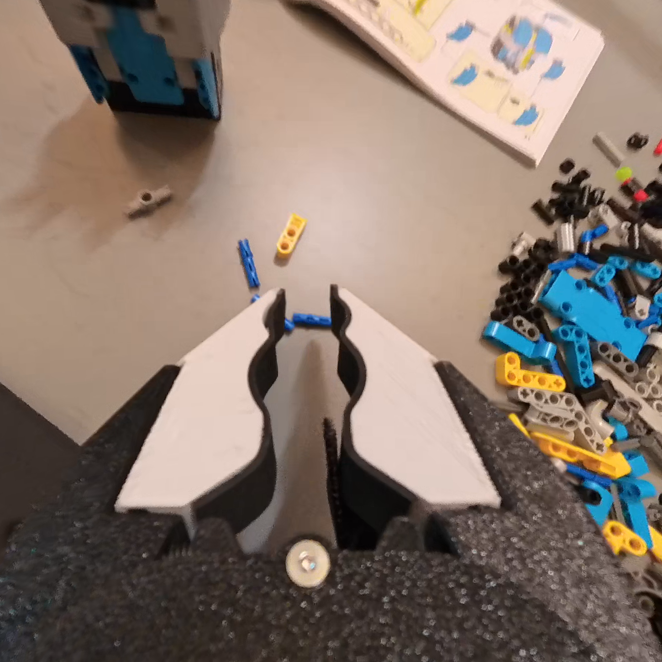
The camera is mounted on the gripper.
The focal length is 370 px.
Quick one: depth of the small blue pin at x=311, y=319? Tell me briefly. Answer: Close to 175 mm.
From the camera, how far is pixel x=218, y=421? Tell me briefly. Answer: Estimated at 77 mm.
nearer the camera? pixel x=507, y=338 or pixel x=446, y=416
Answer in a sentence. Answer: Pixel x=446, y=416 is closest.
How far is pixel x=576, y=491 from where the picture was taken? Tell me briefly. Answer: Roughly 175 mm.
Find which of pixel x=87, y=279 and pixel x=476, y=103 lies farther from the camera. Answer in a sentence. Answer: That's pixel x=476, y=103.
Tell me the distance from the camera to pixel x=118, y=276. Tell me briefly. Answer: Somewhere near 166 mm.
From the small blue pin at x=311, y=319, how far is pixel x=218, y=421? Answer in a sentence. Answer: The distance is about 102 mm.
